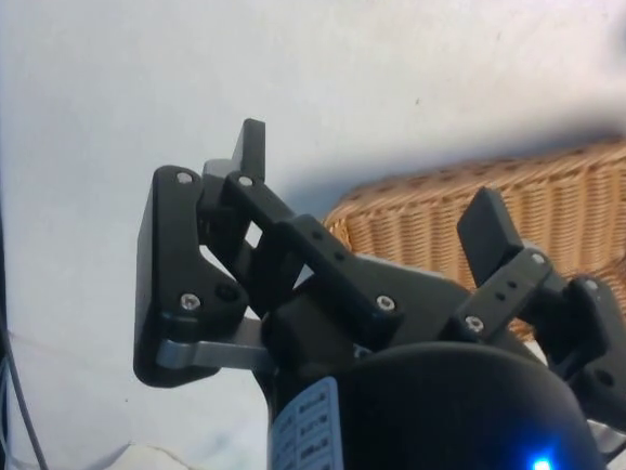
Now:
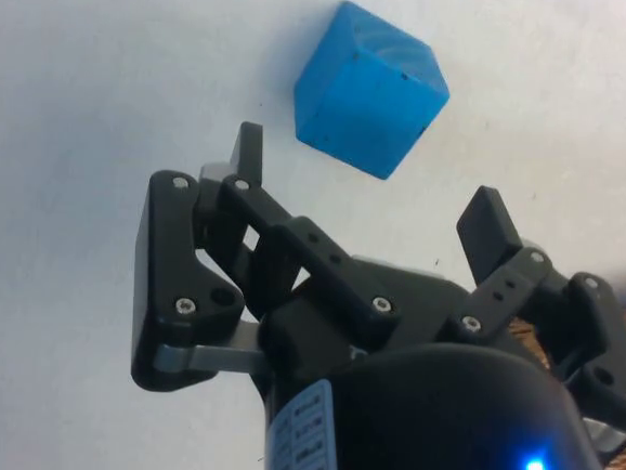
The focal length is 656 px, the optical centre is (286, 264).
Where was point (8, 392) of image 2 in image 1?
[39, 231]
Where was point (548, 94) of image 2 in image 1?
out of view
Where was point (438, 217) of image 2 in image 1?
[420, 56]
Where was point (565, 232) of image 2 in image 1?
[524, 73]
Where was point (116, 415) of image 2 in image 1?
[134, 256]
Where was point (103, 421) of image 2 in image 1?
[122, 263]
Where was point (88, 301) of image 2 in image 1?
[116, 137]
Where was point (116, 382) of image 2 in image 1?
[136, 222]
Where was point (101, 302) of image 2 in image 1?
[128, 138]
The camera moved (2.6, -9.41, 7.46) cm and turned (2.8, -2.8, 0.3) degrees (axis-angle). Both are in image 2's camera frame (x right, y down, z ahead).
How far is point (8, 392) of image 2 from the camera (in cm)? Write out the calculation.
Same point in image 1: (39, 231)
Lens distortion: small
Corrected for the turn = (39, 231) rotated by (-2.8, 2.8, -0.3) degrees = (75, 265)
Shift in y = 265 − 392 = -127 px
Pixels from centre = 265 − 264 = 1 px
Depth = (focal length × move down − pixels from centre × move ahead) ÷ shift = (656 × (-9.41) − 1 × 7.46) ÷ (-127) = (-6172.96 − 7.46) ÷ (-127) = -6180.42 ÷ (-127) = 48.7 cm
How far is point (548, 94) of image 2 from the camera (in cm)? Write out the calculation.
Same point in image 1: out of view, so can't triangulate
Estimated depth ≈ 33.0 cm
